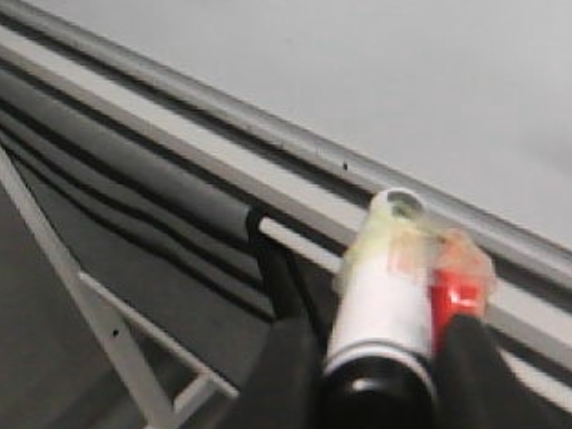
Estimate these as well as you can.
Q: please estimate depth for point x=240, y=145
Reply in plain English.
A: Point x=240, y=145 has a depth from the camera of 0.522 m.
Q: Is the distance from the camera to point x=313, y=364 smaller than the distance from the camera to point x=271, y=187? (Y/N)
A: Y.
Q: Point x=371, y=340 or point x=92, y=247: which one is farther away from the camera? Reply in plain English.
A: Between point x=371, y=340 and point x=92, y=247, the more distant from the lens is point x=92, y=247.
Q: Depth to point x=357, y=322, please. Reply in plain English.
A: The distance between the camera and point x=357, y=322 comes out to 0.116 m.
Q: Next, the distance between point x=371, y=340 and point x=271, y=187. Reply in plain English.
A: The estimated distance from point x=271, y=187 to point x=371, y=340 is 0.389 m.
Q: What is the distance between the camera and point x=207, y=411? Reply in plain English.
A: The distance between the camera and point x=207, y=411 comes out to 1.388 m.
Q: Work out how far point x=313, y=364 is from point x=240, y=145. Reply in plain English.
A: Taking depth into account, point x=313, y=364 and point x=240, y=145 are 0.426 m apart.
